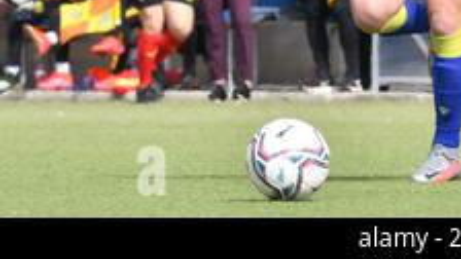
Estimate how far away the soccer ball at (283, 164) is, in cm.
844.5
